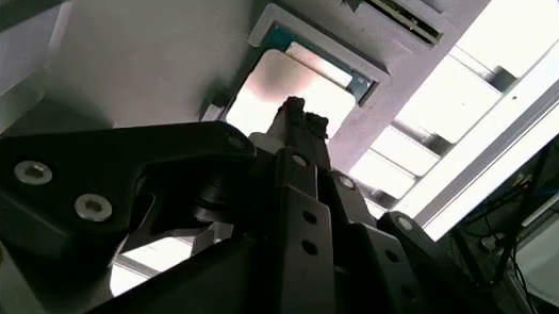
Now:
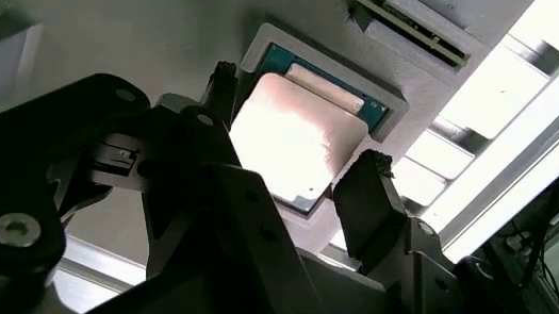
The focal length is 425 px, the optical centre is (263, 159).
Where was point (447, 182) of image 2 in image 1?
[417, 178]
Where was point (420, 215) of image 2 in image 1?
[394, 207]
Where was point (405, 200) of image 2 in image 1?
[380, 194]
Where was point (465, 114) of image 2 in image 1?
[433, 121]
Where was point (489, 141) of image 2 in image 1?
[452, 144]
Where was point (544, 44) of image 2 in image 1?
[499, 67]
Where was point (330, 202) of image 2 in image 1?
hidden
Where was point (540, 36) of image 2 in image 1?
[495, 59]
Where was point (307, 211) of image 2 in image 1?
hidden
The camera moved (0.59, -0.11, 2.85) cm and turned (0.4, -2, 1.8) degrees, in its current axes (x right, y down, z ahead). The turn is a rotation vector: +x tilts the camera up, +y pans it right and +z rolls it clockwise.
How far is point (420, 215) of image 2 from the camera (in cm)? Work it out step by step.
Same point in image 1: (394, 207)
Lens distortion: small
Corrected for the turn = (394, 207) rotated by (-0.4, 2, -1.8) degrees = (412, 206)
Disparity in y = 206 − 215 = -9 px, too small to triangulate
Depth by eye ≈ 19.3 cm
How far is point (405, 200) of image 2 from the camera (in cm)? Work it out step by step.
Same point in image 1: (380, 194)
Lens distortion: small
Corrected for the turn = (380, 194) rotated by (-0.4, 2, -1.8) degrees = (397, 193)
Disparity in x = 397 − 405 = -8 px, too small to triangulate
Depth by eye ≈ 19.1 cm
